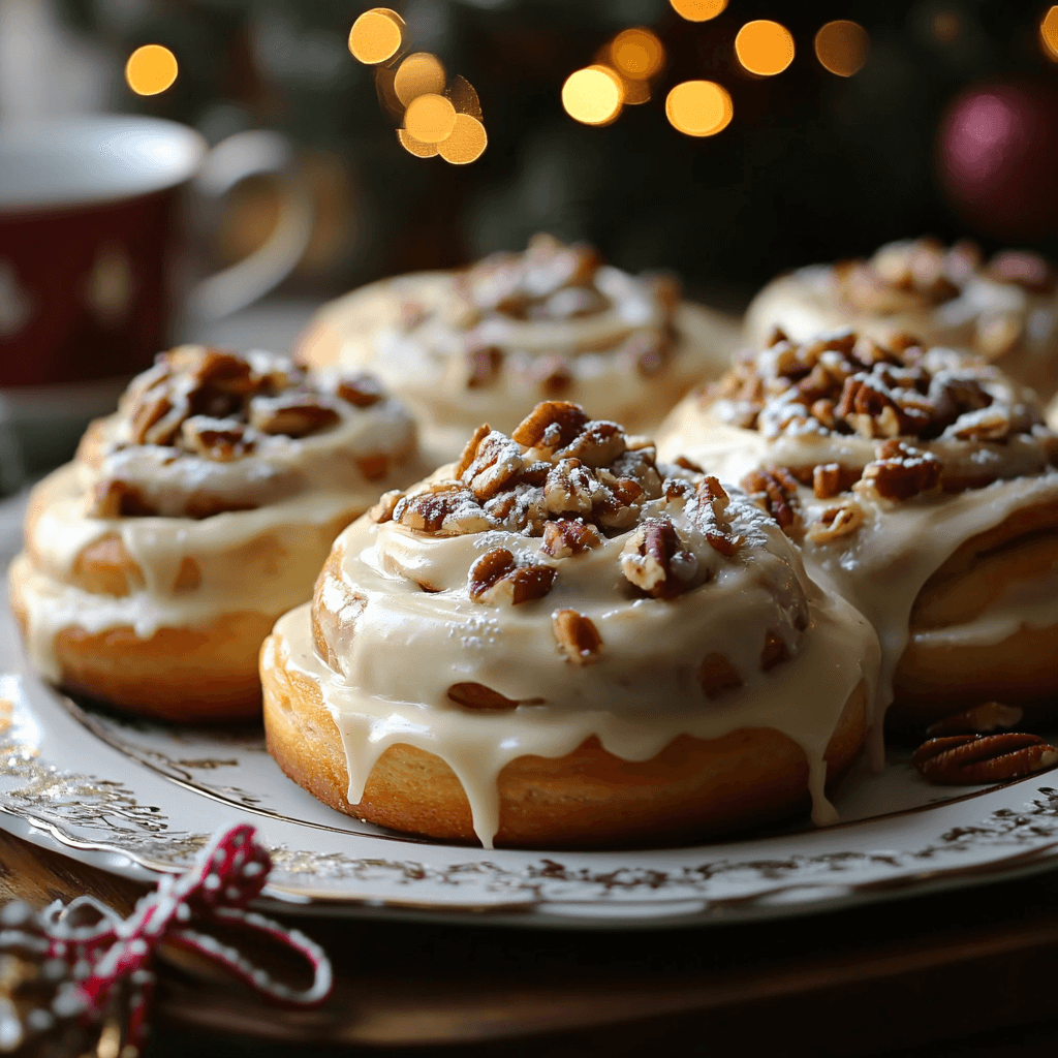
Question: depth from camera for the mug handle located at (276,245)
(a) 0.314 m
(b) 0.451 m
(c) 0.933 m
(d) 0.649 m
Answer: (d)

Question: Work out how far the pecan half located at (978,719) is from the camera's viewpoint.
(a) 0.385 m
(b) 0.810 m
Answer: (a)

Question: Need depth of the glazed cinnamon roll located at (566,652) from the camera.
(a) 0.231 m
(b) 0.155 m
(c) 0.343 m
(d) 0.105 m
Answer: (c)

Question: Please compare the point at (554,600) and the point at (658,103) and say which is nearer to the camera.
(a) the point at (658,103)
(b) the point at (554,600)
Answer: (b)

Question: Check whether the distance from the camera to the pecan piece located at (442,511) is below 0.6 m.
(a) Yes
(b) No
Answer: (a)

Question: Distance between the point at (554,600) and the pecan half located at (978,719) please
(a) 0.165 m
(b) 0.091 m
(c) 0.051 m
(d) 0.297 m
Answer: (b)

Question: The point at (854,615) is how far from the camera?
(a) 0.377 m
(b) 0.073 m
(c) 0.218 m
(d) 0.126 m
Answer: (a)

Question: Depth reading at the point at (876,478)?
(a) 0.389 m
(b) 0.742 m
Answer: (a)

